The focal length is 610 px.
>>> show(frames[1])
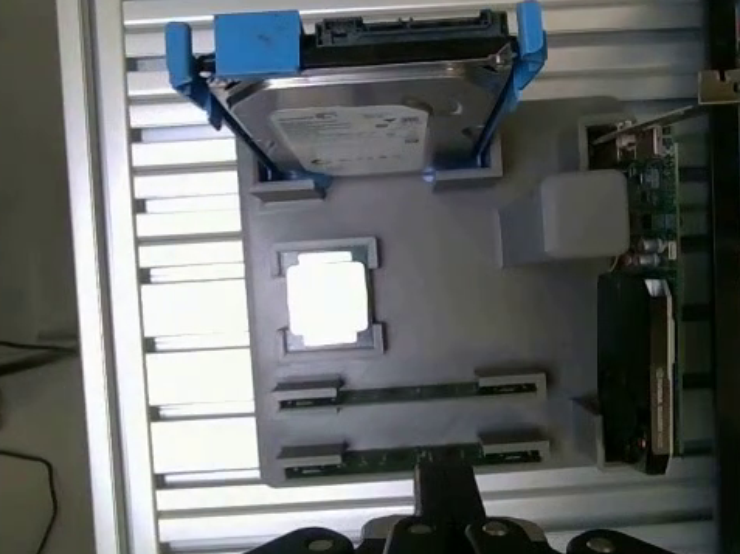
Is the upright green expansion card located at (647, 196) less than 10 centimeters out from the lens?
no
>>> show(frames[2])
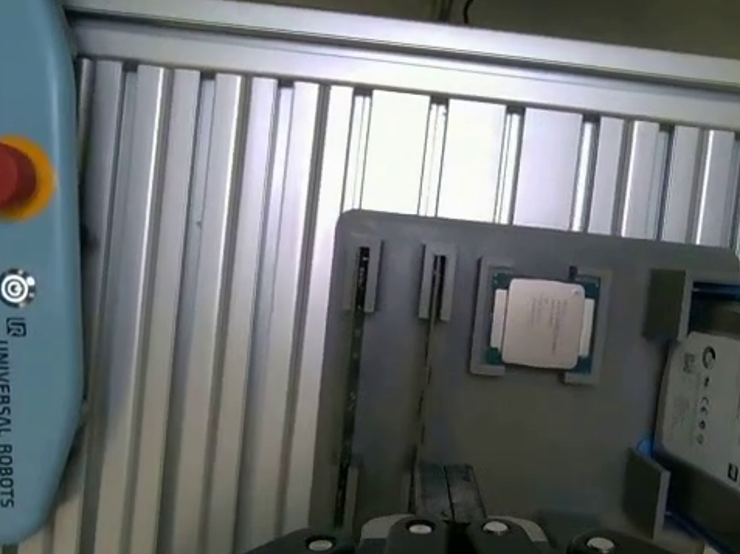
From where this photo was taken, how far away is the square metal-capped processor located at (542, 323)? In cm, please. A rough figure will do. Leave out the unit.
29
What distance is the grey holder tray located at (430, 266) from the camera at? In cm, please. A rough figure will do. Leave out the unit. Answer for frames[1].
34
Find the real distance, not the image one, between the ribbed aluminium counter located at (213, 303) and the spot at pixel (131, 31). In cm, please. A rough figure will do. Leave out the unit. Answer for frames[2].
15
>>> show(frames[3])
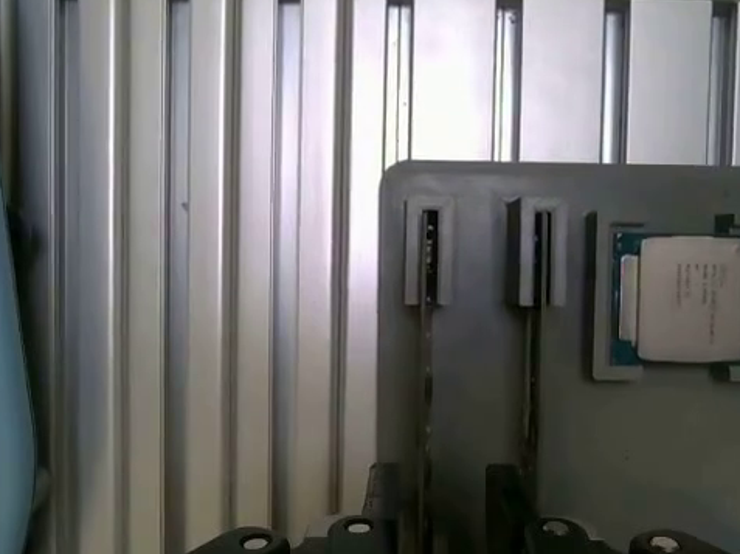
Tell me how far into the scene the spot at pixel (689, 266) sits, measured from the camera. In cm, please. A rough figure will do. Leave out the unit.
20
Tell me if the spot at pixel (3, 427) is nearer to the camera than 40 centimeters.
yes
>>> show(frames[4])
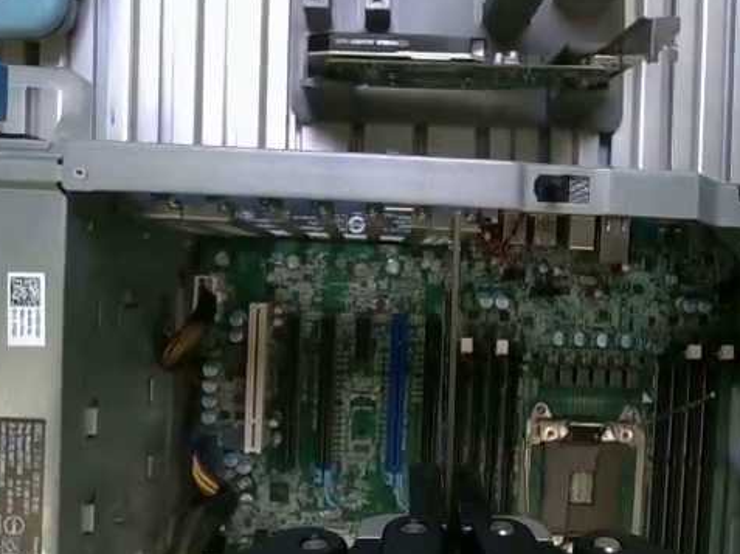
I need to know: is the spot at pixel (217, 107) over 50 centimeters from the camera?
no
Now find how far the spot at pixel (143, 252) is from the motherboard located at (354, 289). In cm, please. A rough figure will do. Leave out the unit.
12
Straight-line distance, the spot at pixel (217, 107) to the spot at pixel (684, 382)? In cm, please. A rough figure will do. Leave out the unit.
33
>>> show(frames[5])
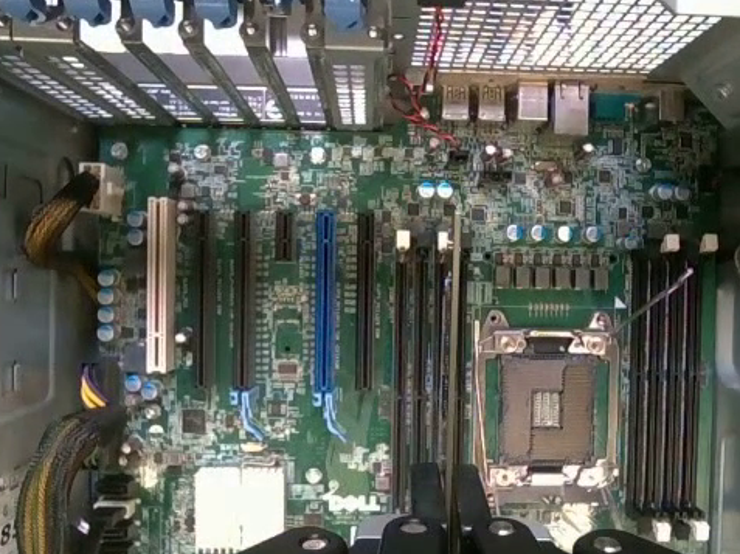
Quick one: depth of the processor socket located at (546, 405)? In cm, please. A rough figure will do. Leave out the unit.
31
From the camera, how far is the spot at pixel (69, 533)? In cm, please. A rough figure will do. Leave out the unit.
24
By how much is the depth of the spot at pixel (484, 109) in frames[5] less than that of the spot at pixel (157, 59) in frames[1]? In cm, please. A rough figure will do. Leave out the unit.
6
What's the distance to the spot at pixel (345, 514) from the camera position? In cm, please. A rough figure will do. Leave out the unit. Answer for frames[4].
36
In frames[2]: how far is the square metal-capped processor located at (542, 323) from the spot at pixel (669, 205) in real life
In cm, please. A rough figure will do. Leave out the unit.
10
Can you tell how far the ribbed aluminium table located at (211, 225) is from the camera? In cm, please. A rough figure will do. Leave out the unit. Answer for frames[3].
23
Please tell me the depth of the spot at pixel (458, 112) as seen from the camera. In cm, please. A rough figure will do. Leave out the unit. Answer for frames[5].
30
